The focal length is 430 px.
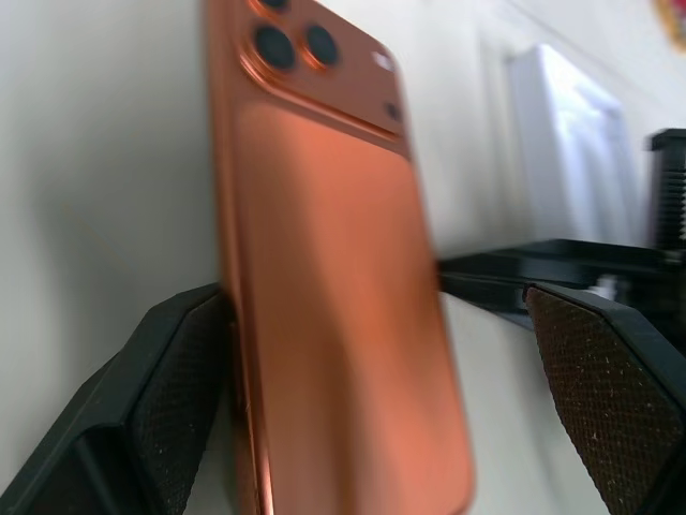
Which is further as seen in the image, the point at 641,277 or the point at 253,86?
the point at 641,277

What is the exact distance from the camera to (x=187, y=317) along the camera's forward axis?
0.238ft

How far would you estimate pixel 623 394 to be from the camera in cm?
6.5

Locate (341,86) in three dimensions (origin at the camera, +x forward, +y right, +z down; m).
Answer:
(0.123, -0.001, -0.051)

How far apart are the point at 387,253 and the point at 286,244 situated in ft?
0.116

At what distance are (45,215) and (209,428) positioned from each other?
0.053 m

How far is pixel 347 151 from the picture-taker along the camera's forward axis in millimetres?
119

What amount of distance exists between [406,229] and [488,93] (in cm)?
12.5

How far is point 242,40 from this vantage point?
100mm

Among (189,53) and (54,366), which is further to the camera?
(189,53)

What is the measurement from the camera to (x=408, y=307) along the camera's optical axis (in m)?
0.121

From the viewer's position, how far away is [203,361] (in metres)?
0.077

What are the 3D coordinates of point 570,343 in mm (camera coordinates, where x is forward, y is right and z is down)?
(82, 44, 16)

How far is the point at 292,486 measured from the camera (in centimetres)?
8.3

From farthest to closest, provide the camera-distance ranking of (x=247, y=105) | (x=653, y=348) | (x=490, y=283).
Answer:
1. (x=490, y=283)
2. (x=247, y=105)
3. (x=653, y=348)

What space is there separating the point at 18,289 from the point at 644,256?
17.1 centimetres

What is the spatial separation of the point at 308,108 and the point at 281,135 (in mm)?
14

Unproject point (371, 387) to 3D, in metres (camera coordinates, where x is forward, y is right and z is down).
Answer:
(0.105, 0.007, 0.032)

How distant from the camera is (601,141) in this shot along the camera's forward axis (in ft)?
0.884

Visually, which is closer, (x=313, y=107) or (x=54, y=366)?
(x=54, y=366)

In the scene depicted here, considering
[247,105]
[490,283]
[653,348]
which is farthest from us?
[490,283]

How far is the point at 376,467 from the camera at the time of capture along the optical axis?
0.100 metres
